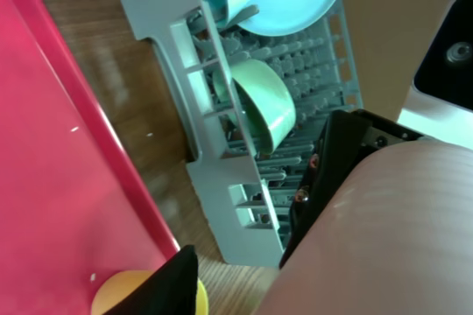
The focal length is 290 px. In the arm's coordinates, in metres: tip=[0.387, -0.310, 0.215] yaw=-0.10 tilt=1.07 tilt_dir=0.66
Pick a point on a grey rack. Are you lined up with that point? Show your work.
Grey rack: at (242, 218)
Where the gripper would land if it went straight down: (36, 230)
Error right in the picture ≈ 0.196 m
Error up in the picture ≈ 0.011 m
Picture right, in the arm's axes = (cos(yaw), sin(yaw)) = (cos(-0.10), sin(-0.10)) = (0.995, -0.100)
Picture up, in the arm's axes = (-sin(yaw), cos(yaw)) = (0.100, 0.995)
Move = error right · picture right + error up · picture up = 0.196 · (0.995, -0.100) + 0.011 · (0.100, 0.995) = (0.196, -0.009) m
Goal = tip + move = (0.387, -0.310) + (0.196, -0.009) = (0.583, -0.319) m
Length of the move = √(0.196² + (-0.009)²) = 0.196 m
Lined up (within 0.02 m)? 0.196 ≥ 0.02, so no
